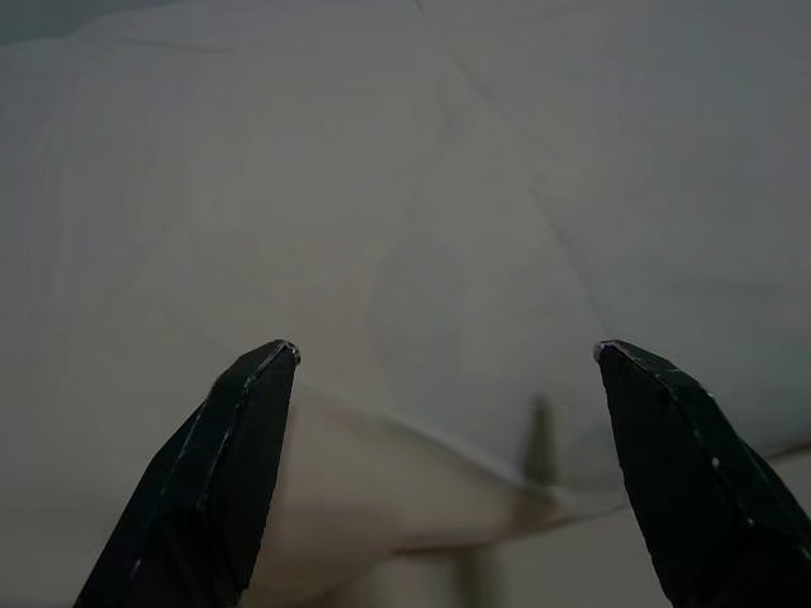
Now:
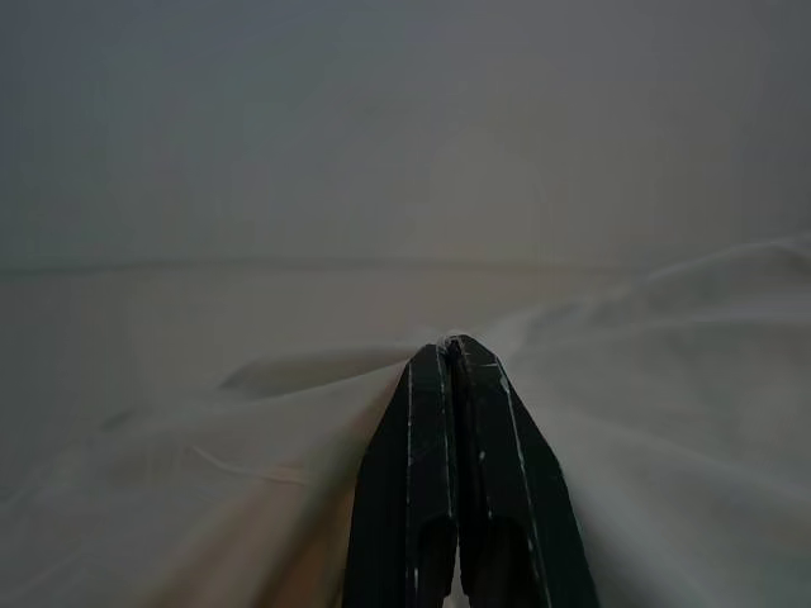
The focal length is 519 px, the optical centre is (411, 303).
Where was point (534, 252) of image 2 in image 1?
out of view
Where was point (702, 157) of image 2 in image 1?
out of view
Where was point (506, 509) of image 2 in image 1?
on the gripper
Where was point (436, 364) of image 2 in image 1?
on the gripper
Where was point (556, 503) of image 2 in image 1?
on the gripper
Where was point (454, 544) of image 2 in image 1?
on the gripper
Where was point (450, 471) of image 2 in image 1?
on the gripper
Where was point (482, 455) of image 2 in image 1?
on the gripper
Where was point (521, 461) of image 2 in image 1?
on the gripper
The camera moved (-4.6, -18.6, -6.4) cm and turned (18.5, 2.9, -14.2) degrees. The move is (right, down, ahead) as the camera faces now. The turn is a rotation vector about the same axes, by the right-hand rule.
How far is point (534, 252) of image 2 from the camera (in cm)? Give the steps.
Same point in image 1: out of view, so can't triangulate
Depth ≈ 93.6 cm
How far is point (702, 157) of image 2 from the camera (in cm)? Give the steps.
Same point in image 1: out of view, so can't triangulate
Depth ≈ 89.5 cm
